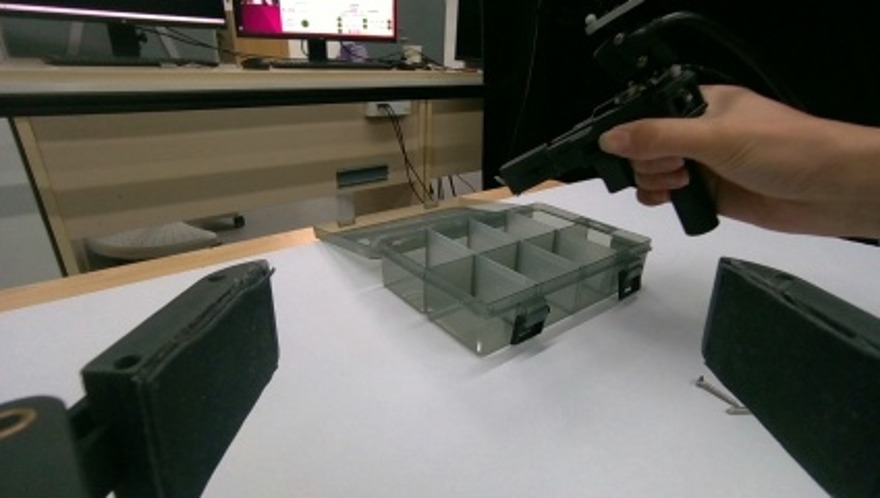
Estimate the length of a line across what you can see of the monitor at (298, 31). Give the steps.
True span ≈ 59.3 cm
Opposite edges: (237, 31), (397, 31)
Apparent span = 397 − 237 = 160 px
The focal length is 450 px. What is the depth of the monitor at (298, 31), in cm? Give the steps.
Depth = focal length × true span / apparent span = 450 × 59.3 / 160 = 166.8 cm
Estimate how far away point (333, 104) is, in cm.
142.7
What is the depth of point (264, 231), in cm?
200.3
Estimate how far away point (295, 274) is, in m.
0.396
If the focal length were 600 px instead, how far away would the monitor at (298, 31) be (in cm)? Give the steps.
Depth = focal length × true span / apparent span = 600 × 59.3 / 160 = 222.4 cm
